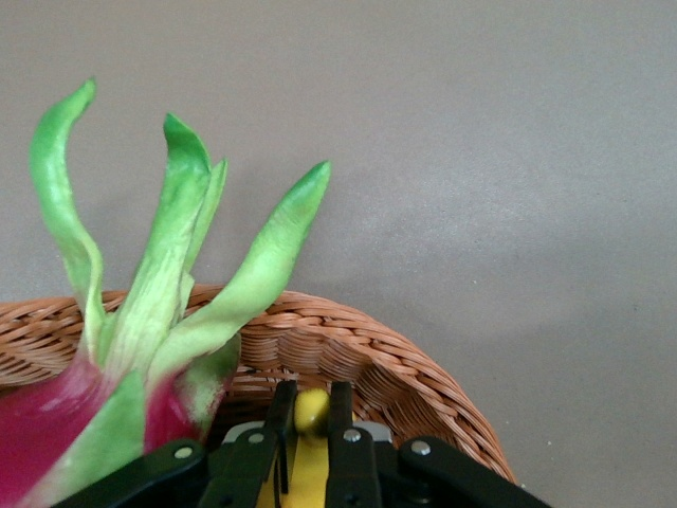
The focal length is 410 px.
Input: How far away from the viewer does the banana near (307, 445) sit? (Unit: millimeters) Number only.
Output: 139
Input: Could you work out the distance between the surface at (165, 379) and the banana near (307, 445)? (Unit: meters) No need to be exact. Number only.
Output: 0.05
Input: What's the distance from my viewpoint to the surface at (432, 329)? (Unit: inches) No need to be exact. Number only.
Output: 9
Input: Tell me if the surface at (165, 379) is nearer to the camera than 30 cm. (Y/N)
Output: Y
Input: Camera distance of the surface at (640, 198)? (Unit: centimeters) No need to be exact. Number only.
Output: 26
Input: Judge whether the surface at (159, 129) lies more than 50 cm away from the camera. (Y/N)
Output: N
